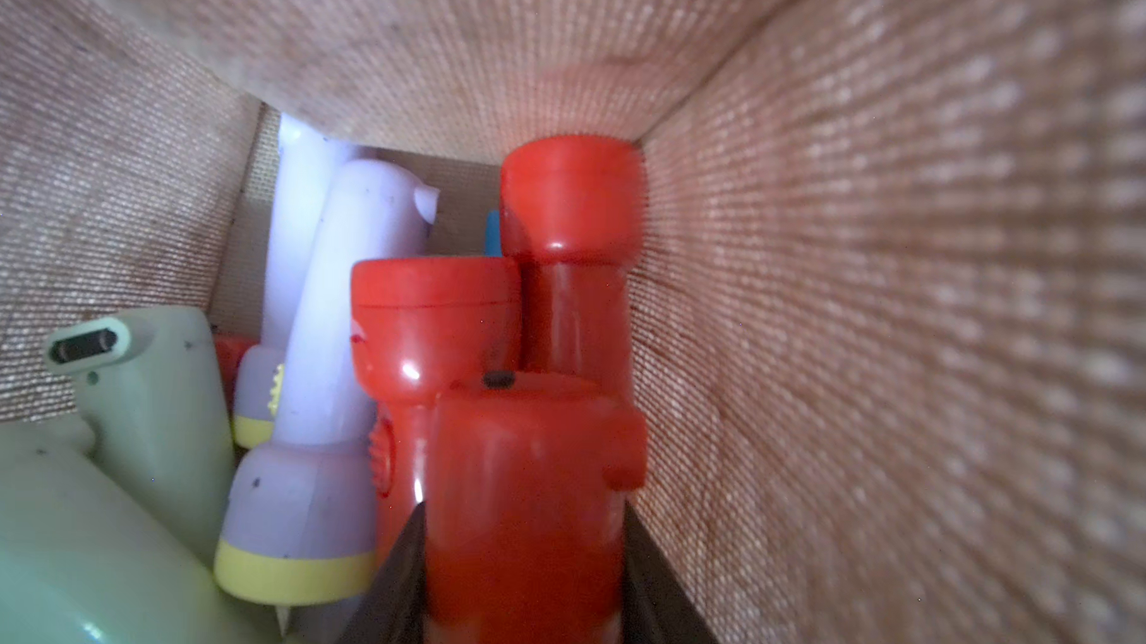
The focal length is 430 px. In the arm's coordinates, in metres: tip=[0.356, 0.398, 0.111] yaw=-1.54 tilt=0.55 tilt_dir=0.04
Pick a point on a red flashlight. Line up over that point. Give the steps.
Red flashlight: at (526, 449)
Spot straight below the gripper: (526, 525)
Gap right in the image ≈ 0.000 m
Gap up in the image ≈ 0.024 m
Image right, in the arm's axes = (cos(yaw), sin(yaw)) = (cos(-1.54), sin(-1.54)) = (0.031, -1.000)
Image up, in the arm's axes = (-sin(yaw), cos(yaw)) = (1.000, 0.031)
Move = gap right × image right + gap up × image up = 0.000 × (0.031, -1.000) + 0.024 × (1.000, 0.031) = (0.024, 0.001) m
New position = tip + move = (0.356, 0.398) + (0.024, 0.001) = (0.380, 0.399) m
Distance to move = √(0.024² + 0.001²) = 0.024 m
Lined up before the move (within 0.02 m)? 0.024 ≥ 0.02, so no
